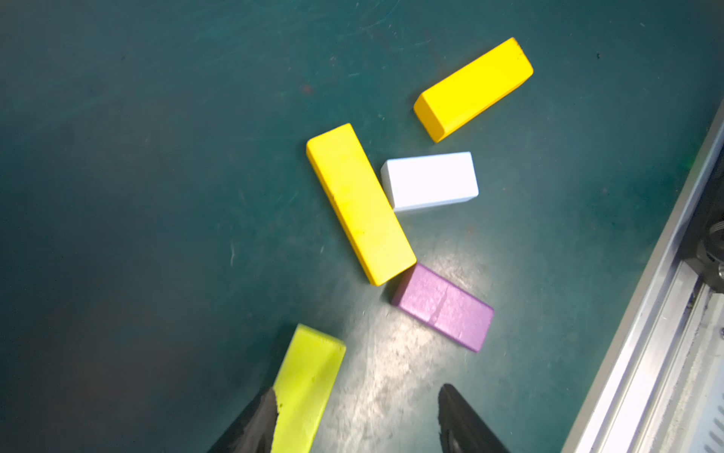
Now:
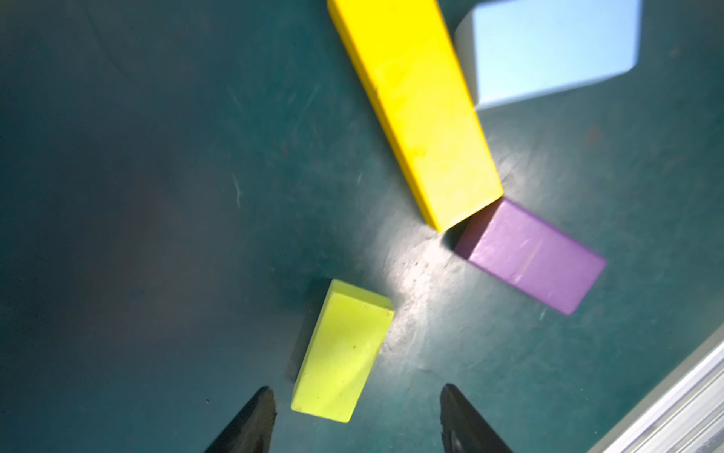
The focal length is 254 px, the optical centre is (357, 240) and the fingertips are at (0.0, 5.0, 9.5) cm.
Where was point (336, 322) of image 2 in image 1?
[299, 357]
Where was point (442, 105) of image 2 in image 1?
[373, 207]
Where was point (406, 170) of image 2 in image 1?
[353, 243]
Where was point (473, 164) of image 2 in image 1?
[395, 241]
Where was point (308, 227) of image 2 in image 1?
[282, 282]
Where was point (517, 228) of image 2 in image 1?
[430, 284]
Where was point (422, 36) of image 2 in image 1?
[359, 171]
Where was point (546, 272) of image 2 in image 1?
[456, 317]
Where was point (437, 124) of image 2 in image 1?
[370, 217]
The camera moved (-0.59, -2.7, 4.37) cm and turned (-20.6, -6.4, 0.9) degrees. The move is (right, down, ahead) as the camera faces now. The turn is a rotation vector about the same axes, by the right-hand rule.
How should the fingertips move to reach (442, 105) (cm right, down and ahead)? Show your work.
In image 1: (373, 207)
Lens distortion: small
Without the rotation = (373, 207) rotated by (20.6, 6.4, -0.9) degrees = (405, 103)
Parallax in x = 405 - 442 = -37 px
Pixels from centre = 405 - 357 = 48 px
Depth = (focal length * move right - pixels from centre * move ahead) / parallax = (254 * (-0.59) - 48 * 4.37) / (-37) = (-149.86 - 209.76) / (-37) = -359.62 / (-37) = 9.7 cm
Right of the camera: about 3.3 cm
Down from the camera: about -4.9 cm
From the fingertips = (right, down, depth) - fingertips = (3.3, -4.9, 9.7) - (0.0, 5.0, 9.5) = (3.3, -9.9, 0.2) cm
Between the fingers? no
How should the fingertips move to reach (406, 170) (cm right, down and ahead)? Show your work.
In image 1: (353, 243)
Lens distortion: small
Without the rotation = (353, 243) rotated by (20.6, 6.4, -0.9) degrees = (382, 147)
Parallax in x = 382 - 406 = -24 px
Pixels from centre = 382 - 357 = 25 px
Depth = (focal length * move right - pixels from centre * move ahead) / parallax = (254 * (-0.59) - 25 * 4.37) / (-24) = (-149.86 - 109.25) / (-24) = -259.11 / (-24) = 10.8 cm
Right of the camera: about 2.1 cm
Down from the camera: about -2.8 cm
From the fingertips = (right, down, depth) - fingertips = (2.1, -2.8, 10.8) - (0.0, 5.0, 9.5) = (2.1, -7.8, 1.3) cm
Between the fingers? no
